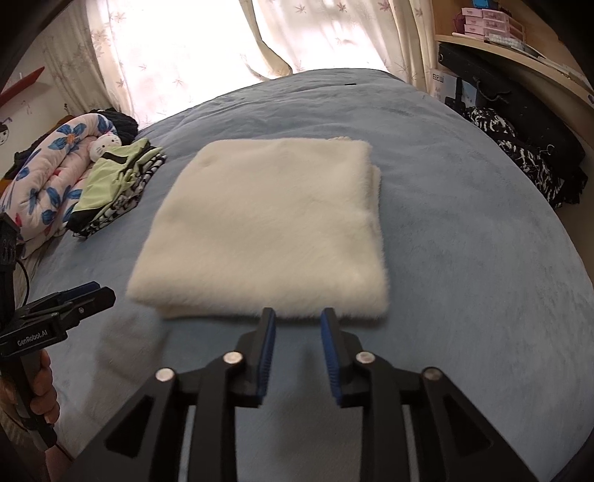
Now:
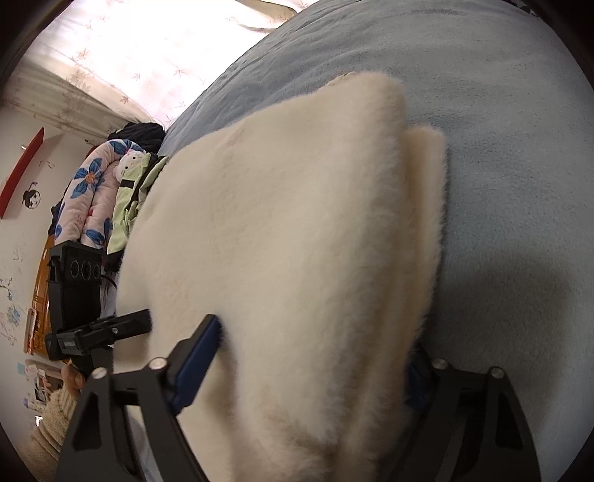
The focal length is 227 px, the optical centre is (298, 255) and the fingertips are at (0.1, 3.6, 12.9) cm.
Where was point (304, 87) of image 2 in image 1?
[307, 135]
